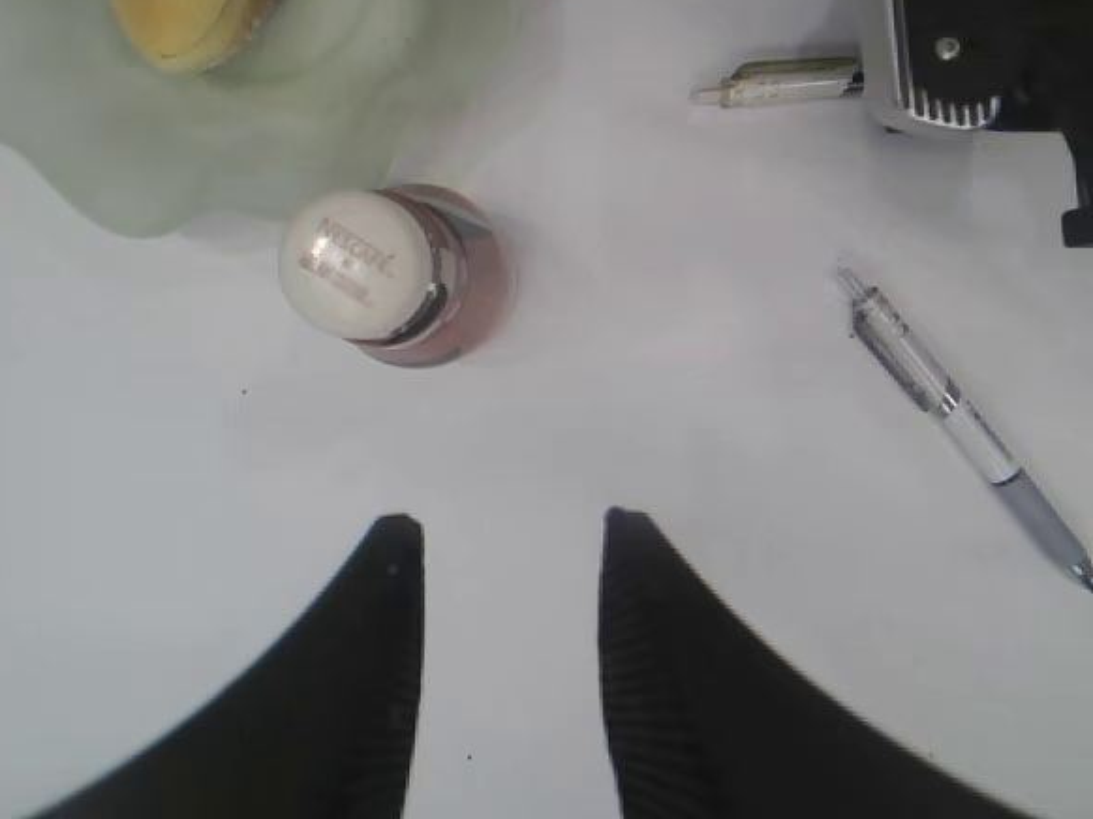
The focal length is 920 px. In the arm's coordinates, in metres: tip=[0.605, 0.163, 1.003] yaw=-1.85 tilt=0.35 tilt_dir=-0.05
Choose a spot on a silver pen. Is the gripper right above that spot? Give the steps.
Silver pen: pixel (887, 335)
Spot straight below the gripper: (552, 401)
Gap right in the picture ≈ 0.122 m
Gap up in the picture ≈ 0.027 m
Picture right, in the arm's axes = (cos(yaw), sin(yaw)) = (cos(-1.85), sin(-1.85)) = (-0.276, -0.961)
Picture up, in the arm's axes = (-sin(yaw), cos(yaw)) = (0.961, -0.276)
Move = gap right * picture right + gap up * picture up = 0.122 * (-0.276, -0.961) + 0.027 * (0.961, -0.276) = (-0.008, -0.125) m
New position = tip + move = (0.605, 0.163) + (-0.008, -0.125) = (0.597, 0.038) m
Length of the move = sqrt((-0.008)^2 + (-0.125)^2) = 0.125 m
Lined up (within 0.02 m)? 0.125 >= 0.02, so no
